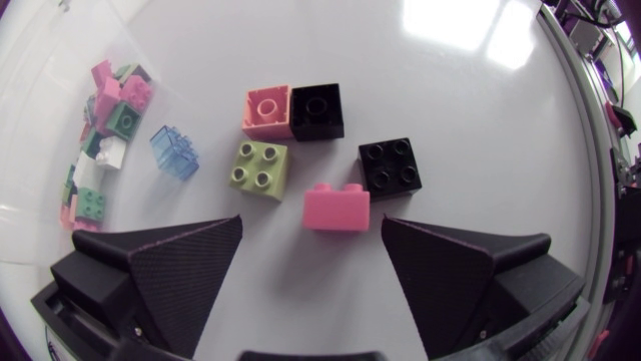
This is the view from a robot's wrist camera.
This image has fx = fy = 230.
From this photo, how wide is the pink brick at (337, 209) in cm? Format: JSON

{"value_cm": 1.9}

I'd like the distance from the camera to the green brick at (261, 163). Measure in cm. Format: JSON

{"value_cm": 13.5}

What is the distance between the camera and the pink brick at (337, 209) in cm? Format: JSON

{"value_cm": 10.7}

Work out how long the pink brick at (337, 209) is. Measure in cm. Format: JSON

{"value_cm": 3.2}

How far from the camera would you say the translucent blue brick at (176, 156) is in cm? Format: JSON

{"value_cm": 14.1}

